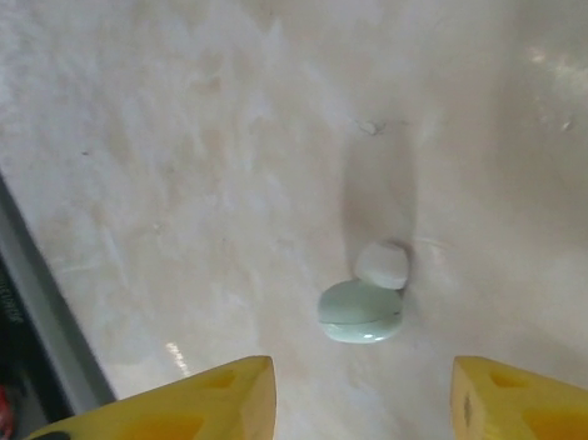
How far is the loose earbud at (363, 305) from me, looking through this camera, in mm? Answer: 117 mm
